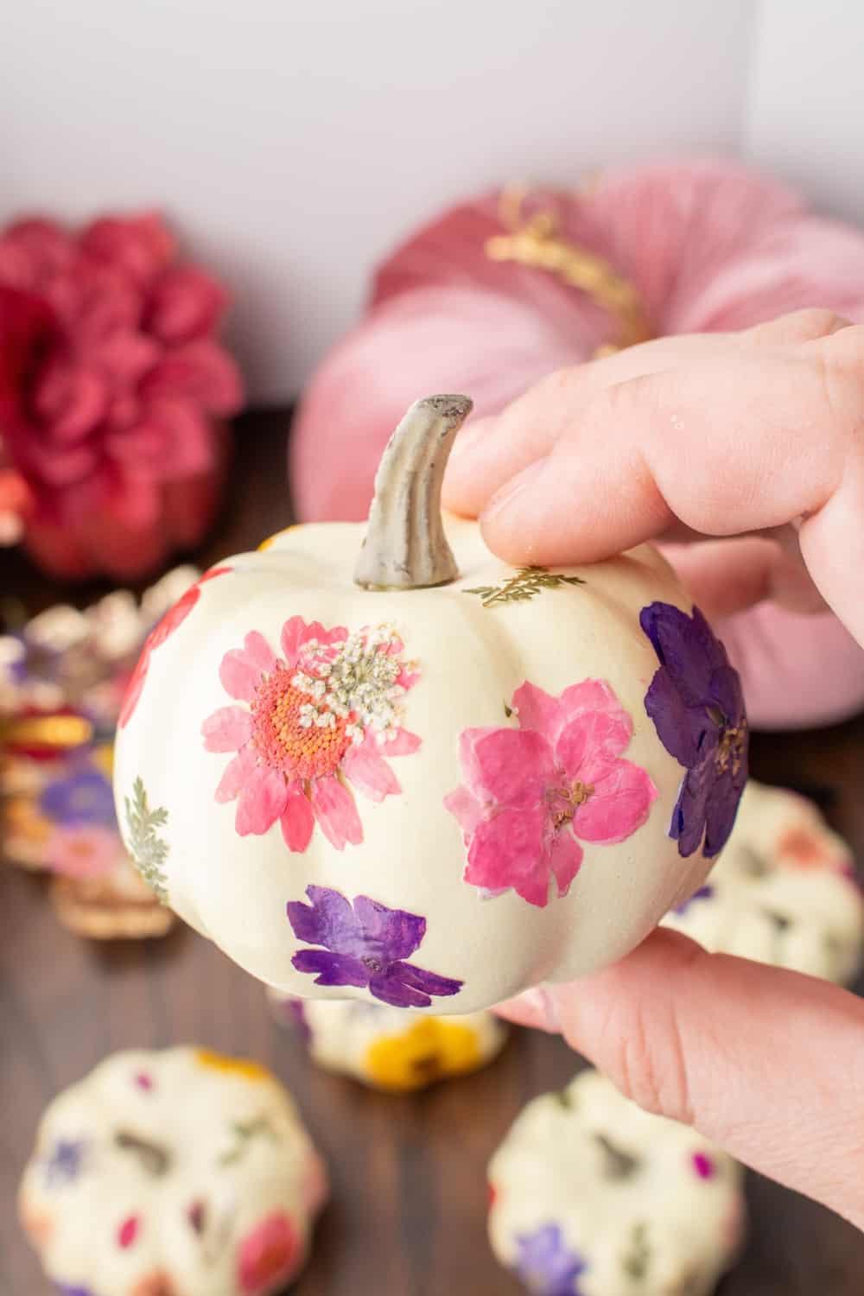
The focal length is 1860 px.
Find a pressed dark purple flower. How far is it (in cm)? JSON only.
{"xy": [698, 725], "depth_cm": 25.2}
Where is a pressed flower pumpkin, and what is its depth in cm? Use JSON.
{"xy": [427, 754], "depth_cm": 23.8}
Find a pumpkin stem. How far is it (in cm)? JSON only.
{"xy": [414, 502], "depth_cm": 25.4}
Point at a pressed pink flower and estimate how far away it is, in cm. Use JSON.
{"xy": [311, 728], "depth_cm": 24.1}
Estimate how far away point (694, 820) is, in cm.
25.3
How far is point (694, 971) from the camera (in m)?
0.275
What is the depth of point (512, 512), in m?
0.254
